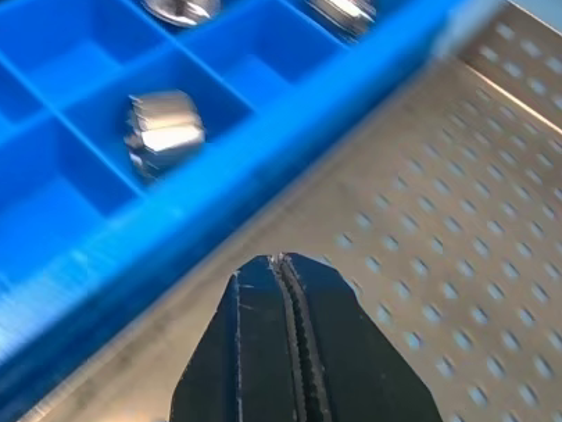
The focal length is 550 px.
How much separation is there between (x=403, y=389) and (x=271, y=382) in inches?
0.62

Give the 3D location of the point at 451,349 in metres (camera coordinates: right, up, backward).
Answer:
(0.068, -0.055, -0.231)

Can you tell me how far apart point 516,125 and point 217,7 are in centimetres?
17.3

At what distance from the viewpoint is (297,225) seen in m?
0.236

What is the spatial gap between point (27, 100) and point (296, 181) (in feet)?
0.382

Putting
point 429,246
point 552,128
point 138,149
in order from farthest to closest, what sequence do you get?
point 552,128 → point 429,246 → point 138,149

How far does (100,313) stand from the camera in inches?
6.27

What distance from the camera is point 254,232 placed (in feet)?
0.742

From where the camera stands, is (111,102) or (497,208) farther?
(497,208)

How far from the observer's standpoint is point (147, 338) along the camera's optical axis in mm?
189

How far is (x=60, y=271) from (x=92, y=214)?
76 mm

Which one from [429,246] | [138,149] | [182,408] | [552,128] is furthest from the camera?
[552,128]

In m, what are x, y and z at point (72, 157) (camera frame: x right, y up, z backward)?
(-0.079, 0.020, -0.202)

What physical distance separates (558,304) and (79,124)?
220mm

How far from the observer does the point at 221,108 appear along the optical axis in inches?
9.02

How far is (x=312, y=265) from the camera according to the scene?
0.299ft

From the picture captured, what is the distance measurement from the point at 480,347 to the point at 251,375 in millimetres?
192

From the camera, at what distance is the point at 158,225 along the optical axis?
0.159 m

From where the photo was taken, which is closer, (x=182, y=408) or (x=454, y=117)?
(x=182, y=408)

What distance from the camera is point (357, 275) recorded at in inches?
9.21

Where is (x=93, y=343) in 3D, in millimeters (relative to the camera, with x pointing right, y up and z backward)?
(-61, -43, -173)

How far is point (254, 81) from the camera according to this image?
27.4 cm
